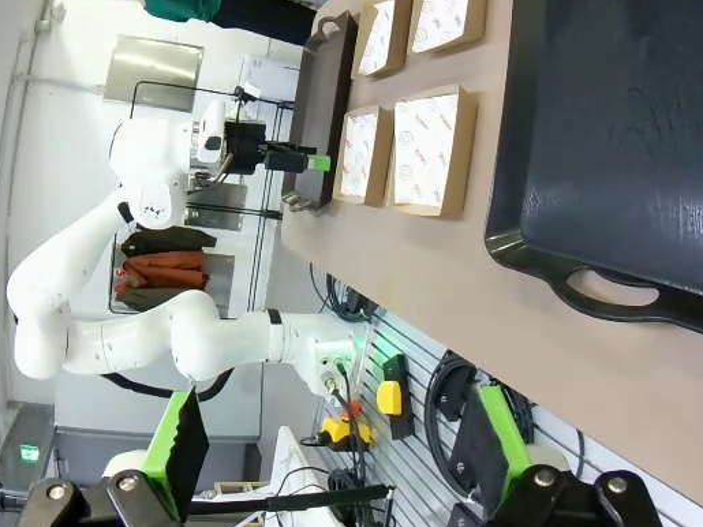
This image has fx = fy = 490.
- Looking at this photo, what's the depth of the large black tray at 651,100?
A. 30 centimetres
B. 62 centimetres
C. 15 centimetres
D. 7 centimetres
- A
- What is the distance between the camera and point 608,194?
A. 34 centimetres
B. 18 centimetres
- A
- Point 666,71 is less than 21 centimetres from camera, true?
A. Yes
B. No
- B
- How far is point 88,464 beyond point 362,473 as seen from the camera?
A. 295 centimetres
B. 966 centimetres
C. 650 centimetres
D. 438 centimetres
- A
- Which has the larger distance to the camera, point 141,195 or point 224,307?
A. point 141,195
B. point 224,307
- B
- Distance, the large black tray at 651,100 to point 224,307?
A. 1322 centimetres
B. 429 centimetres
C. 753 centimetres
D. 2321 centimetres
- B
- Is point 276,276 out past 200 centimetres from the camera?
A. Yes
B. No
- A
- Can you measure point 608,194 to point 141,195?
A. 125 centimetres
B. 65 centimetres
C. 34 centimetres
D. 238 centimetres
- B
